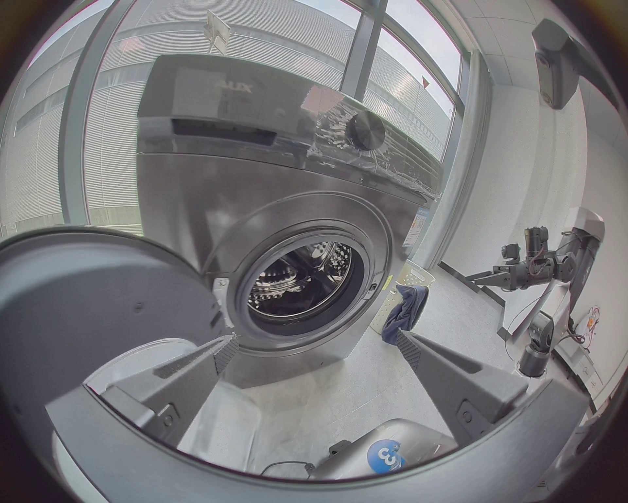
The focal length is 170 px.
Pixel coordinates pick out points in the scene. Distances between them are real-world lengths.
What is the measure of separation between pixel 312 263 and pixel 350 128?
1.791 ft

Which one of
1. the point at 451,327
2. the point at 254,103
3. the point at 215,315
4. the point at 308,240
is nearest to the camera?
the point at 254,103

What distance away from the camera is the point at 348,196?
27.1 centimetres

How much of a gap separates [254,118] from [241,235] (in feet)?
0.500

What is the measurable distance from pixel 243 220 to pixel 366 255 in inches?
10.66

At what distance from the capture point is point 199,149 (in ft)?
0.496

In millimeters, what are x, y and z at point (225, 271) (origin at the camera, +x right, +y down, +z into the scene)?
(-141, 33, 254)

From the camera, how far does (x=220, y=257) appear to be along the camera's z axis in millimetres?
235

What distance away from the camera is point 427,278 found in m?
0.940

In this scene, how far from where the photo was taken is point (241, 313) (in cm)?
30.7

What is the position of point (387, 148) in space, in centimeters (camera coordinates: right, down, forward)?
(12.5, -17.2, 24.6)

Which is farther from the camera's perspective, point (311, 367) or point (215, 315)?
point (311, 367)

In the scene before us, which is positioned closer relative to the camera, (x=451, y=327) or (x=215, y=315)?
(x=215, y=315)

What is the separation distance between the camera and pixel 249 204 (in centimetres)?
21.3

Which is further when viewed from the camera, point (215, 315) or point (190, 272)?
point (215, 315)

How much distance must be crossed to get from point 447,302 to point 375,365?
1.182 m

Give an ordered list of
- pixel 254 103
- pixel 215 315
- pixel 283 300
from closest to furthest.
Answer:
pixel 254 103 → pixel 215 315 → pixel 283 300

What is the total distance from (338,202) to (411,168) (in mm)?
177

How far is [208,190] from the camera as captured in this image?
0.592ft

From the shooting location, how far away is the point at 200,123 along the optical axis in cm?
13.4

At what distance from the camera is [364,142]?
21.0 cm

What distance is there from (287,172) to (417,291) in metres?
0.765

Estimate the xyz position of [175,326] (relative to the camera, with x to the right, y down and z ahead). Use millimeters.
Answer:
(-136, 75, 130)
